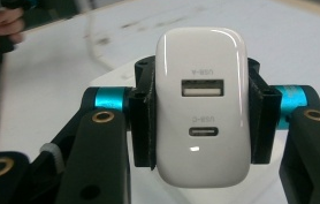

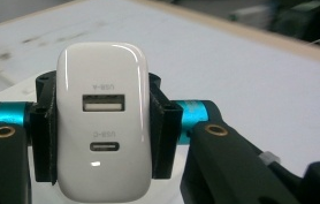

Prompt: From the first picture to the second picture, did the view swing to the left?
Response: No

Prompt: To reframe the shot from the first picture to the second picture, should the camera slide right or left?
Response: Right

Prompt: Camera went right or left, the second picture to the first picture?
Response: Left

